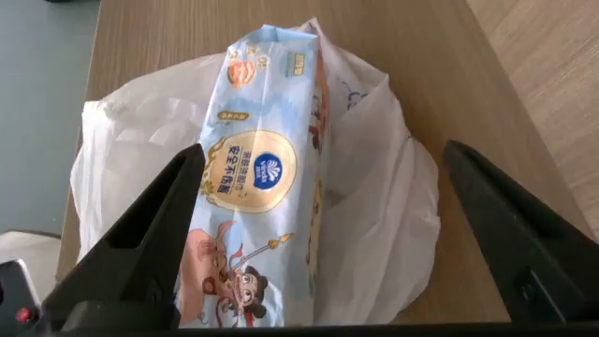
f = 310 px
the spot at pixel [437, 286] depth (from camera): 11 inches
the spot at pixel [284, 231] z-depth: 6 inches
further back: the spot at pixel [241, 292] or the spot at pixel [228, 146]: The spot at pixel [228, 146]
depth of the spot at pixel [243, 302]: 6 inches
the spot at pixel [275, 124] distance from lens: 8 inches
